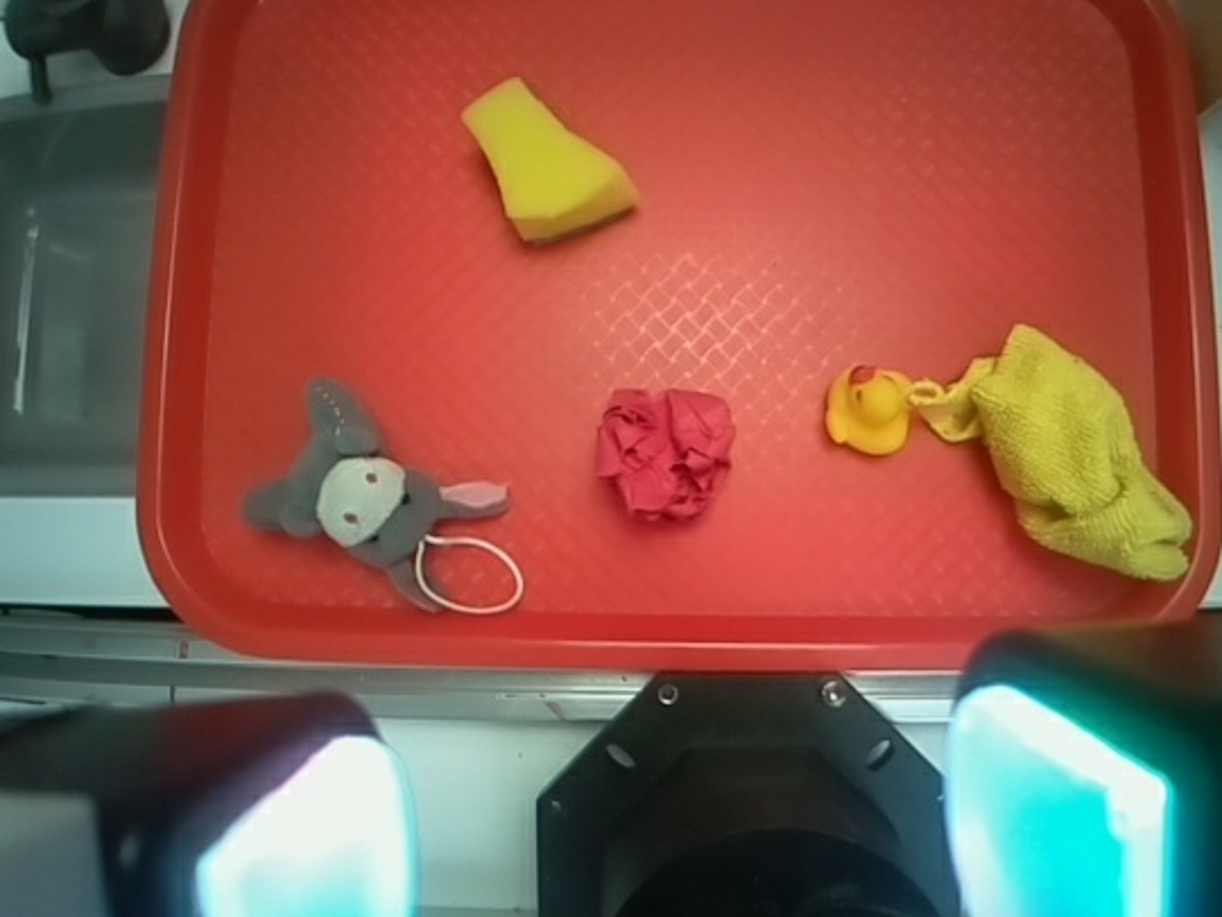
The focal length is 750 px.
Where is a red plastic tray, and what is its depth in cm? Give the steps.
Pixel: (677, 14)
Edge pixels: (150, 297), (1209, 297)
Span in pixels = 1209 - 150 = 1059 px
True span ≈ 41.9 cm
Depth = focal length · true span / span in pixels = 750 · 41.9 / 1059 = 29.7 cm
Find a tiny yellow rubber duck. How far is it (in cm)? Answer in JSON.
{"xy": [867, 408], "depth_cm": 28.5}
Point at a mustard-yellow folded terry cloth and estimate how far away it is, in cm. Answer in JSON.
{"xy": [1076, 451], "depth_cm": 27.7}
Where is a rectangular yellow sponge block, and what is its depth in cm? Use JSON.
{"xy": [546, 159], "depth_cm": 28.6}
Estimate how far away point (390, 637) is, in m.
0.270
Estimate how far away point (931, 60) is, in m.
0.307
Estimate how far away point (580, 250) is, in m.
0.299
